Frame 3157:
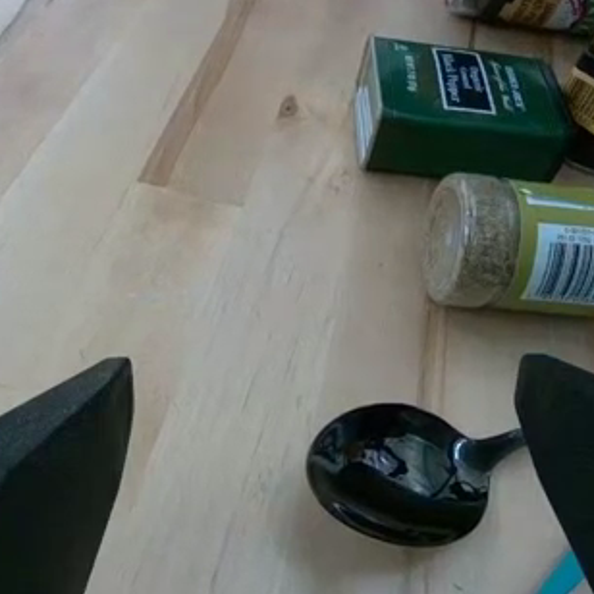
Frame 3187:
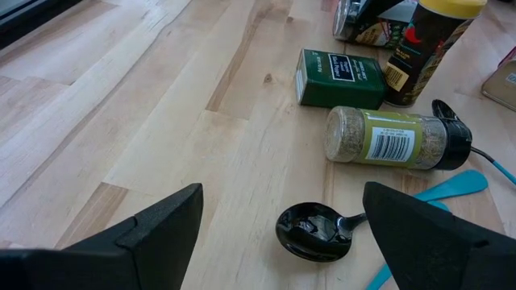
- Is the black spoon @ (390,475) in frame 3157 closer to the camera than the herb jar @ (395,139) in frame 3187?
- Yes
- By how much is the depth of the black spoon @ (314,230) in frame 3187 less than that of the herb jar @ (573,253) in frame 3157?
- 3.4 centimetres
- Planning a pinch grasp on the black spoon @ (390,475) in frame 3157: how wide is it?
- Approx. 3.8 centimetres
